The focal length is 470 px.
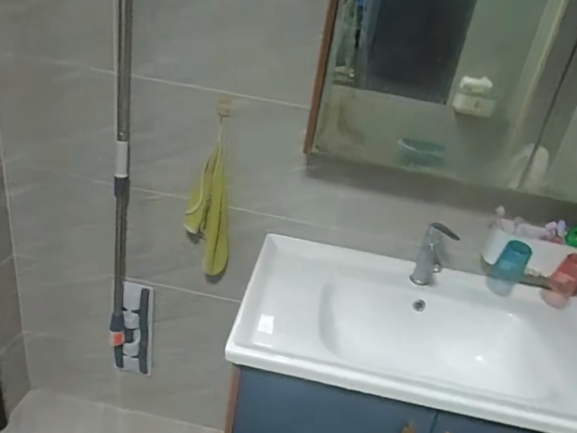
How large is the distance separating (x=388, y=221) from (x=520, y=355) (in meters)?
0.451

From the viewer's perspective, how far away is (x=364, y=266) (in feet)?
3.974

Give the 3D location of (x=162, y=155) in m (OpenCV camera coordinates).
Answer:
(-0.331, -0.161, 1.225)

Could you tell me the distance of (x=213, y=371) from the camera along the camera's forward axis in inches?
58.15

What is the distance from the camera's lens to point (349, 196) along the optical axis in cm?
120.5

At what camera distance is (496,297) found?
46.50 inches

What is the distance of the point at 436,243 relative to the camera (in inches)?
47.72

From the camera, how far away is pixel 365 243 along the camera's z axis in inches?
50.16

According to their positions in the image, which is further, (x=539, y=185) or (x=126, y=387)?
(x=126, y=387)

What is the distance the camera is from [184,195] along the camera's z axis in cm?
123.8

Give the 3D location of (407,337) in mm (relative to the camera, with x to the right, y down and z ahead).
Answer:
(300, 305, 1177)

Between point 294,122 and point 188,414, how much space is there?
1049mm

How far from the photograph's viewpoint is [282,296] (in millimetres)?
1167

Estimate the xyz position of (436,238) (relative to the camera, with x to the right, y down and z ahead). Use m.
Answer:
(0.378, 0.057, 1.203)

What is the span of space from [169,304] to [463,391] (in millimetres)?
873

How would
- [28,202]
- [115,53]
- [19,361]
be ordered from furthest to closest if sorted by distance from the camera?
[19,361]
[28,202]
[115,53]

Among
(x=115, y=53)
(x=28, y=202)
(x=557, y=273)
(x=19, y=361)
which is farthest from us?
(x=19, y=361)

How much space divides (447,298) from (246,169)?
2.054 ft

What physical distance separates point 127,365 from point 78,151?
2.354 ft

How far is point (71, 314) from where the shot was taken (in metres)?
1.439

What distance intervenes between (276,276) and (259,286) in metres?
0.049

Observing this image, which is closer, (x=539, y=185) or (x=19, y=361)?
(x=539, y=185)
